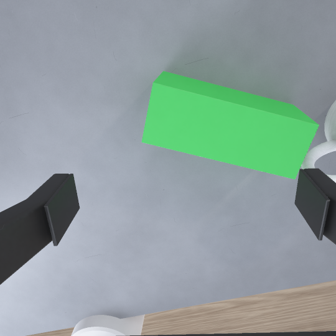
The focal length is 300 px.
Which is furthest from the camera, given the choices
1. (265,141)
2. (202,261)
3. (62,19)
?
(202,261)

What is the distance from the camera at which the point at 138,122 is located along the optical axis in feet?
0.920

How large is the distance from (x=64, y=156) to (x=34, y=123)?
41mm

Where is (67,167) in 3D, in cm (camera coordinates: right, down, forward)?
(-10.1, 0.0, 30.7)

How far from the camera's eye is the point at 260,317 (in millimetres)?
1249

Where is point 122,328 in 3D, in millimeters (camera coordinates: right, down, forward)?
(-58, 204, 384)

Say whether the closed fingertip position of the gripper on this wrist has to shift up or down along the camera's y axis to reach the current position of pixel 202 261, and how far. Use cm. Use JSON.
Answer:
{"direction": "down", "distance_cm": 9.6}

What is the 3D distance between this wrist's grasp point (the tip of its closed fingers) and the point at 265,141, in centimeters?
9.1

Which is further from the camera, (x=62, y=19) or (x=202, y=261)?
(x=202, y=261)

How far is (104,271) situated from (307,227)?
237 mm

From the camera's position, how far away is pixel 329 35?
23.4 cm

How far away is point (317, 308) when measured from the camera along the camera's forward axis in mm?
1201

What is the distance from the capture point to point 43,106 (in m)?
0.283

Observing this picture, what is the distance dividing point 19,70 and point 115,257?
217mm

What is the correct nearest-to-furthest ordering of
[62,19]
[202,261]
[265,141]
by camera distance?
[265,141] → [62,19] → [202,261]

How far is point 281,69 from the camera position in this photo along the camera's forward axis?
248 mm

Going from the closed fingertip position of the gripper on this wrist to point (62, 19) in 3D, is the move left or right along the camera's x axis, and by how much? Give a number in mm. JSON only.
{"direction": "left", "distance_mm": 95}

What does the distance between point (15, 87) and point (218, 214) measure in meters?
0.229

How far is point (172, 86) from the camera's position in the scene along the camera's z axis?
0.205 meters

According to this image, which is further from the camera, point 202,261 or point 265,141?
point 202,261

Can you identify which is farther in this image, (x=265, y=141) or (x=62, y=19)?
(x=62, y=19)

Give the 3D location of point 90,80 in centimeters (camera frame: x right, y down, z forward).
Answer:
(-6.8, -7.7, 26.8)

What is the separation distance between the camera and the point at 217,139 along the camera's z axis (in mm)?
212

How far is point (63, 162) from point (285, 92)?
0.221 metres

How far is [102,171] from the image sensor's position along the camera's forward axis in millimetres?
306

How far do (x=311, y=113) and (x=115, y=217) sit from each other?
0.726 feet
